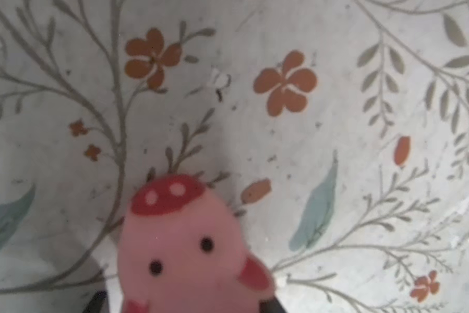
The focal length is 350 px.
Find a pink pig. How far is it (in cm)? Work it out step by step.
Pixel: (193, 279)
Endpoints: (118, 253), (258, 306)
Size in pixels = √((258 - 118)² + (306 - 253)²) = 150 px
Actual size ≈ 3.4 cm
Depth = focal length · actual size / size in pixels = 350 · 3.4 / 150 = 7.9 cm
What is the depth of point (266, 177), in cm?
9.9
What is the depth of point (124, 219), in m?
0.09
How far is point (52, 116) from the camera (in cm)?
7.8
